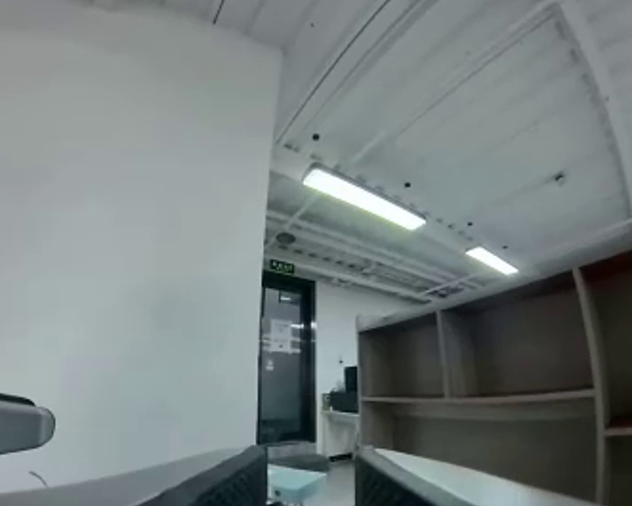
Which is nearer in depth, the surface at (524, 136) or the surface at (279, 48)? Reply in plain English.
Of the surface at (524, 136) and the surface at (279, 48), the shallower in depth is the surface at (279, 48).
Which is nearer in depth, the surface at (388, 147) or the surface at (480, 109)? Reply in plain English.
Of the surface at (388, 147) and the surface at (480, 109), the shallower in depth is the surface at (480, 109).
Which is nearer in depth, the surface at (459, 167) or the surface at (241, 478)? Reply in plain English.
Of the surface at (459, 167) and the surface at (241, 478), the shallower in depth is the surface at (241, 478).
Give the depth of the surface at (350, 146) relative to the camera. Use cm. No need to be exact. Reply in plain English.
In this image, the depth of the surface at (350, 146) is roughly 234 cm.
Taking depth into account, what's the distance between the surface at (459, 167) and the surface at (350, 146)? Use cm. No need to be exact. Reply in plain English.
The Euclidean distance from the surface at (459, 167) to the surface at (350, 146) measures 101 cm.
